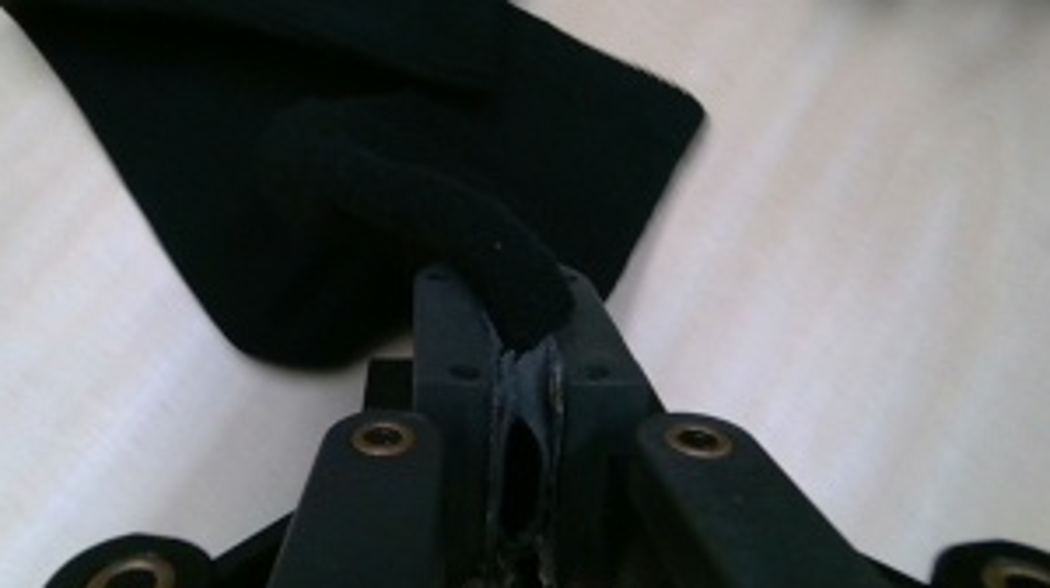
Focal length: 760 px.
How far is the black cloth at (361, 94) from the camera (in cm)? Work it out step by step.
Physical span: about 12.2 cm
Edges: (156, 231), (503, 0)
Span in the image = sqrt((503 - 156)^2 + (231 - 0)^2) = 417 px
Distance from the camera = focal length * physical span / span in the image = 760 * 12.2 / 417 = 22.2 cm
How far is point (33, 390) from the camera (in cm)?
18.1
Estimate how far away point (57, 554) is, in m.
0.168
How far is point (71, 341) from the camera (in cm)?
18.7
